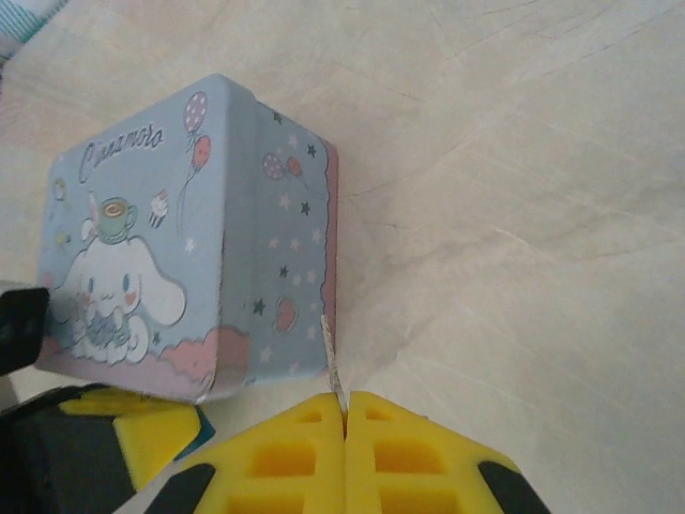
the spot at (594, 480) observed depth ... 14 cm
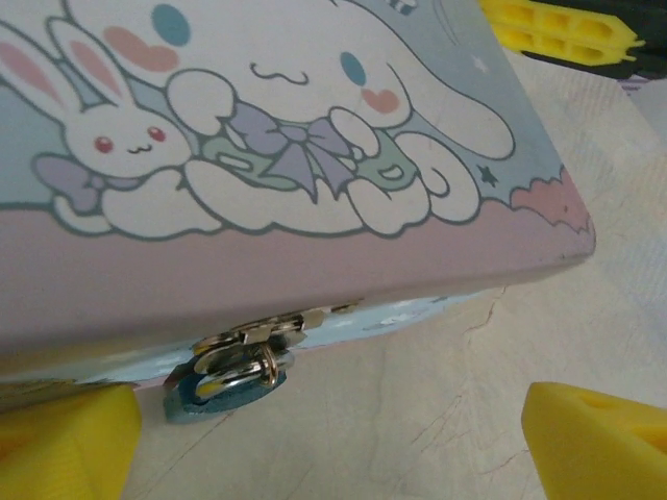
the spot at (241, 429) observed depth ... 11 cm
